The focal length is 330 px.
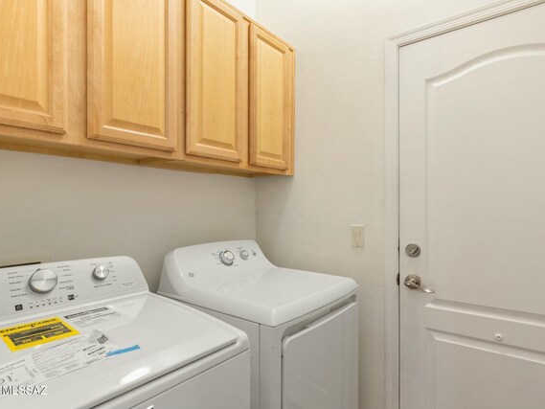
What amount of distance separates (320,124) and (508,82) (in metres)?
0.86

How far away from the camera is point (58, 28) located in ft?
3.27

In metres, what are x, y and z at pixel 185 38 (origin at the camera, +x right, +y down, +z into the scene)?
(-0.36, -0.68, 1.37)

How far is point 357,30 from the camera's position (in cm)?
176

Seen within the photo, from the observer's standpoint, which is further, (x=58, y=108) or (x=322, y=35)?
(x=322, y=35)

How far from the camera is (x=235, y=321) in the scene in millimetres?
1176

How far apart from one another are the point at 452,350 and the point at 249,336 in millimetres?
977

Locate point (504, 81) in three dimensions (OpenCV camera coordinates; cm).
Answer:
(95, -50, 137)

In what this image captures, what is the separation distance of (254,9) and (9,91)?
5.69 feet

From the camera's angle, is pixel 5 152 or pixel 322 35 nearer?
pixel 5 152

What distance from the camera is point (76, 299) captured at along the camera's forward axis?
1.09 metres

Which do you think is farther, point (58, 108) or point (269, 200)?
point (269, 200)

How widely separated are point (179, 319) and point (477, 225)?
4.15 ft

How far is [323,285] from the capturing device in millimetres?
1431

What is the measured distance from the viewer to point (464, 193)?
146cm

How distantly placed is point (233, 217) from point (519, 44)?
5.19ft

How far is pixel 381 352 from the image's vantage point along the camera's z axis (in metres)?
1.68

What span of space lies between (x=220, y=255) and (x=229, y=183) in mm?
517

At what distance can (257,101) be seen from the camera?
1688 millimetres

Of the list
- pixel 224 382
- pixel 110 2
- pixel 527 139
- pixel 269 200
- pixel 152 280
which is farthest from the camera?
pixel 269 200

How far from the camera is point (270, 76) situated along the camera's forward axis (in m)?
1.78

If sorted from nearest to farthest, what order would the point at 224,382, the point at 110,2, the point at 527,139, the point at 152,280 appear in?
the point at 224,382 → the point at 110,2 → the point at 527,139 → the point at 152,280

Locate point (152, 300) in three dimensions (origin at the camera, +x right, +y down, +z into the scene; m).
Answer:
(-0.43, 0.35, 1.21)
